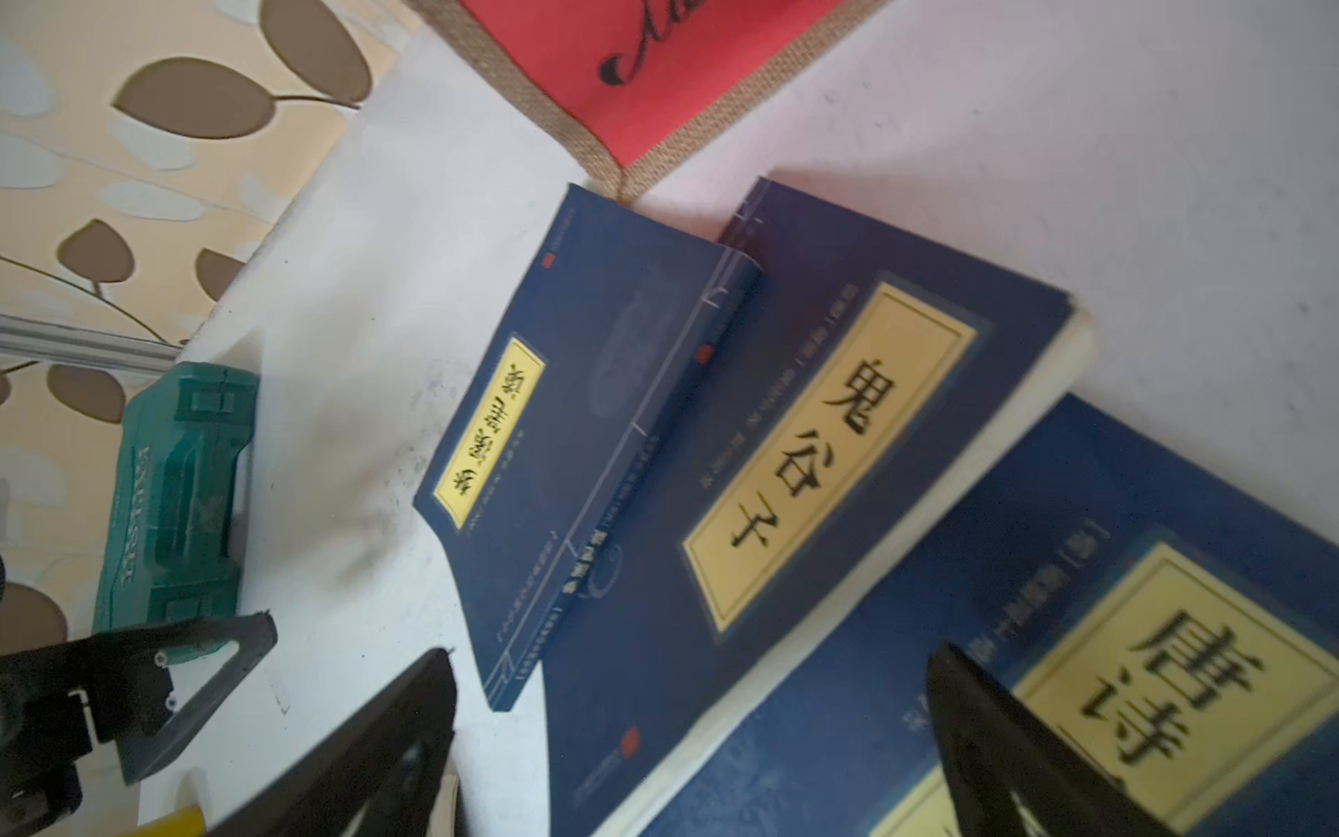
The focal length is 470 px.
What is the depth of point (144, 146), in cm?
44.2
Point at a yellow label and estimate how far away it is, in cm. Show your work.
Pixel: (904, 344)
Endpoints: (706, 601), (931, 306)
Size in the image = √((931 − 706)² + (601 − 306)²) = 371 px
Actual size ≈ 9.2 cm
Distance = focal length × actual size ÷ size in the image = 470 × 9.2 ÷ 371 = 11.7 cm
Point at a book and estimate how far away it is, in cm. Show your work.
Pixel: (630, 294)
Endpoints: (460, 596), (665, 226)
Size in the image = √((665 − 460)² + (596 − 226)²) = 423 px
Actual size ≈ 18.3 cm
Distance = focal length × actual size ÷ size in the image = 470 × 18.3 ÷ 423 = 20.3 cm
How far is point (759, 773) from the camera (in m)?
0.133
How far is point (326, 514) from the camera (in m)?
0.361
